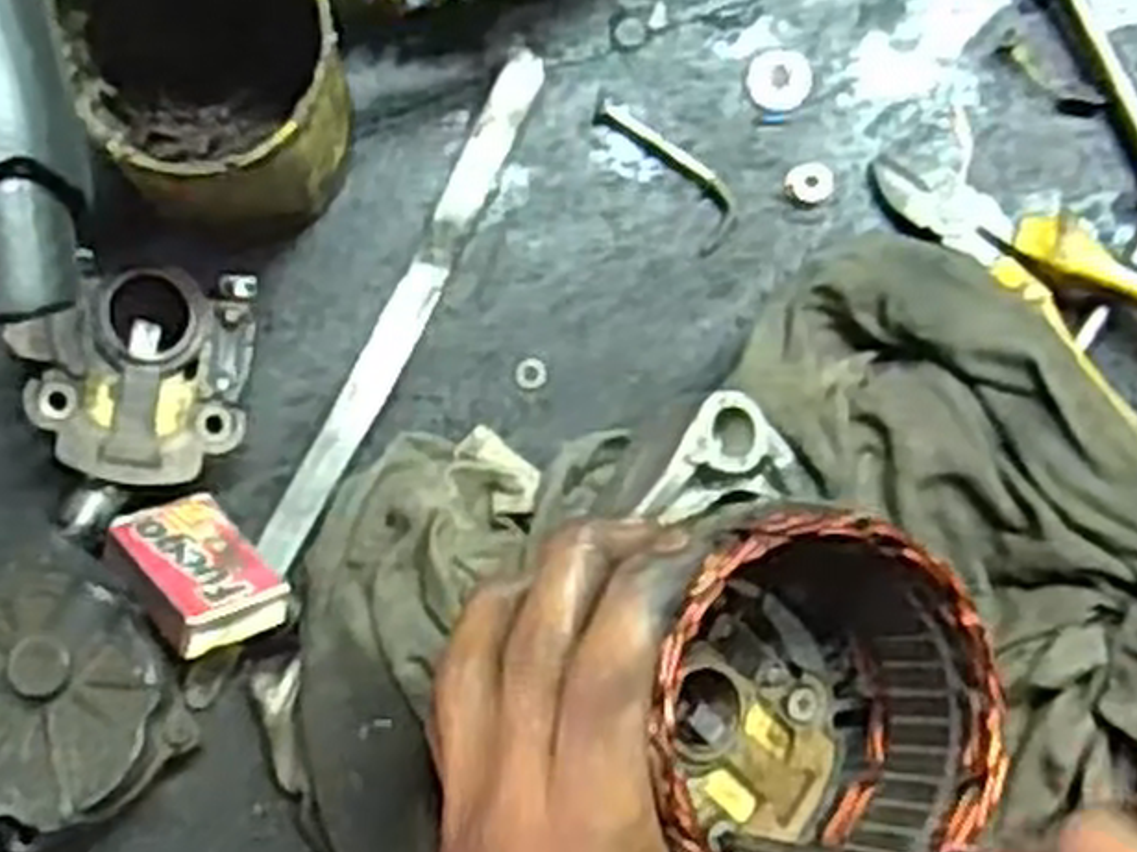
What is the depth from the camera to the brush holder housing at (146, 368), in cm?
48.2
